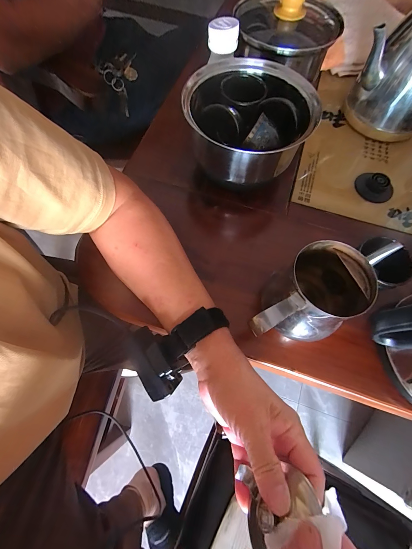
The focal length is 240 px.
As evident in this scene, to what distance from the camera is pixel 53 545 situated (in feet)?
0.820

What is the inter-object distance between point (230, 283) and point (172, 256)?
9.0 cm

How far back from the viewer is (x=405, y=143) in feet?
1.408

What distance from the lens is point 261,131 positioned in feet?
0.909

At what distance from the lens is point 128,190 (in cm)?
26.5

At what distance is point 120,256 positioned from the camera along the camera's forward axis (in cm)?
26.1

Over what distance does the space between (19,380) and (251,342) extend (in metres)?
0.230

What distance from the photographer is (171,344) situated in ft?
0.761

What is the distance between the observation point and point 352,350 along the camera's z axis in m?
0.283

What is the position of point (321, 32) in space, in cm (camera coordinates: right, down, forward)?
(18.4, -38.6, 39.5)

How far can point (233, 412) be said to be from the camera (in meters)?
0.193

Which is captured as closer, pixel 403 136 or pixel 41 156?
pixel 41 156

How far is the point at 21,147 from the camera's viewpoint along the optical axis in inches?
6.83

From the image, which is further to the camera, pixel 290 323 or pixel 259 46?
pixel 259 46

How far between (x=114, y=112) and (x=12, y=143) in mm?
653

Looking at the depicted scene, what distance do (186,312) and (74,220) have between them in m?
0.141

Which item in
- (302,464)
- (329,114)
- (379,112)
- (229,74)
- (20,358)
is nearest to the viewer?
(302,464)

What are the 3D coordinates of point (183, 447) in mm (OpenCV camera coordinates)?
(-77, 591, 819)

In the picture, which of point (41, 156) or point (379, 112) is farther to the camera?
point (379, 112)

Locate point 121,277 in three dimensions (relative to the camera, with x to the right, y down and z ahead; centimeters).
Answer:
(-9.5, 0.4, 27.1)

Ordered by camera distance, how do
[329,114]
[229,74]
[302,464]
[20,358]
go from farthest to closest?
1. [329,114]
2. [229,74]
3. [20,358]
4. [302,464]

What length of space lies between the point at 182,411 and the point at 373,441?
0.624 meters
